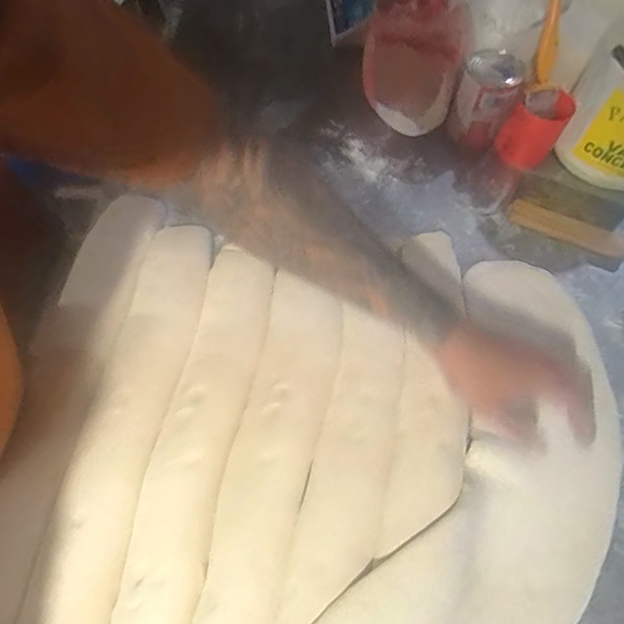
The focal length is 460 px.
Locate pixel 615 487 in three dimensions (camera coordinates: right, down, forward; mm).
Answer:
(310, 180, 468)

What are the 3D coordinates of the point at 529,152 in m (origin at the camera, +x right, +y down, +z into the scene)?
(0.293, -0.215, 0.633)

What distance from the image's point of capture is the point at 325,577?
1.339 ft

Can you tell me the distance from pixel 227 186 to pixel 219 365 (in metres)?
0.213

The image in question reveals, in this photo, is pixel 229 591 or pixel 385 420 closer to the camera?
pixel 229 591

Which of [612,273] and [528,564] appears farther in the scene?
[612,273]

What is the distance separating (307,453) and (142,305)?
0.258 metres

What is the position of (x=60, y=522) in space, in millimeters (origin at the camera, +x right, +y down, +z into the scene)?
(-237, 198, 422)

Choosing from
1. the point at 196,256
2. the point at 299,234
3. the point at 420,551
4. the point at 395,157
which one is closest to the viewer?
the point at 299,234

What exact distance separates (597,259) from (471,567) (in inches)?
16.15

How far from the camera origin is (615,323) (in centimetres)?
55.5

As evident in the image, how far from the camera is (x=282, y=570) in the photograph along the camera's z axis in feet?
1.357

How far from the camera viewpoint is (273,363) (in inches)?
19.32

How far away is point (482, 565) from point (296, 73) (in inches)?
34.91

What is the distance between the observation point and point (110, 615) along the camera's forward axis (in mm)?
398

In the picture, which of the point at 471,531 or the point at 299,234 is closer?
the point at 299,234

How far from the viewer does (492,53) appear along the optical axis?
0.608 metres

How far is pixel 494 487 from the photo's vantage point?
45.9 centimetres

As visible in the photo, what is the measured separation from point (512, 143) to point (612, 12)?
6.85 inches

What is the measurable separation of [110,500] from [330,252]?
318 mm

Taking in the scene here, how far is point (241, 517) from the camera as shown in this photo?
0.437 metres

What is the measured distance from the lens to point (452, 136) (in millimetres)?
670

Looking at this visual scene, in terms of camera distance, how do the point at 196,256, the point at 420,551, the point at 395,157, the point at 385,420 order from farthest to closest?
1. the point at 395,157
2. the point at 196,256
3. the point at 385,420
4. the point at 420,551
